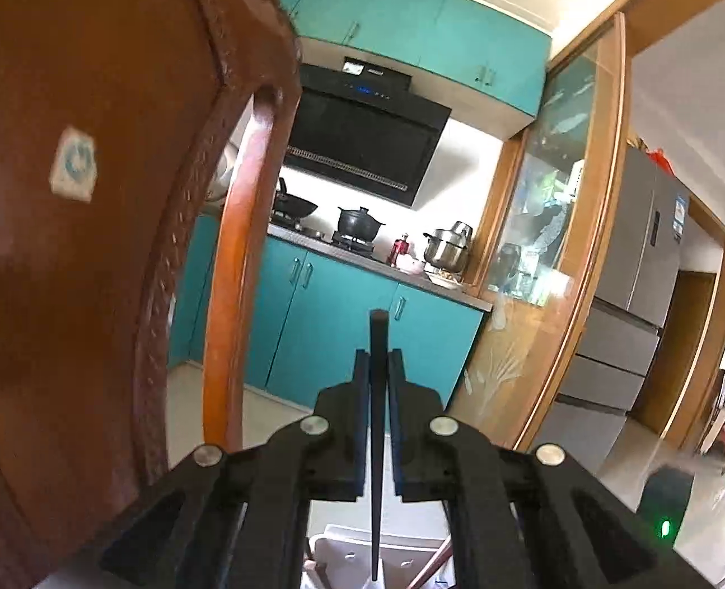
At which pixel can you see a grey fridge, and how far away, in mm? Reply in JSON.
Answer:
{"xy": [636, 293], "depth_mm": 1284}

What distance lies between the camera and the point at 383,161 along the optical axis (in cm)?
170.3

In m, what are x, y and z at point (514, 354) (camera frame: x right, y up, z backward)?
(0.543, -0.221, -1.139)

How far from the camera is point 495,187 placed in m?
1.828

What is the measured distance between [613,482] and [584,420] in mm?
764

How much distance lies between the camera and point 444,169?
187.8 cm

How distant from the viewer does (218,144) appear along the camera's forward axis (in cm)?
17.7

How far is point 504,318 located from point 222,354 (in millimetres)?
1284

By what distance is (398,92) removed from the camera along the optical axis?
1.440 metres

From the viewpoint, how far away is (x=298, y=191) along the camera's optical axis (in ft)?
5.974

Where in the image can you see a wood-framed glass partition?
[564, 249]

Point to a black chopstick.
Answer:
(377, 450)

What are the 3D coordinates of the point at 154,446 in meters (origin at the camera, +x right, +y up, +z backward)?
(-0.122, -0.091, -0.162)

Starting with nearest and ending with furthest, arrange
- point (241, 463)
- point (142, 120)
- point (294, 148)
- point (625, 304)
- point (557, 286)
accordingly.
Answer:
point (241, 463) → point (142, 120) → point (557, 286) → point (625, 304) → point (294, 148)

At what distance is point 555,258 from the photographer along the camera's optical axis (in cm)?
105.8

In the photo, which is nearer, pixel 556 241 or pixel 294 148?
pixel 556 241

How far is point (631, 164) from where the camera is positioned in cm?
120.6

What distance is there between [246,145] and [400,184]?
64.04 inches

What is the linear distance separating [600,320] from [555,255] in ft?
1.831

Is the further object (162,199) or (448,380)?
(448,380)
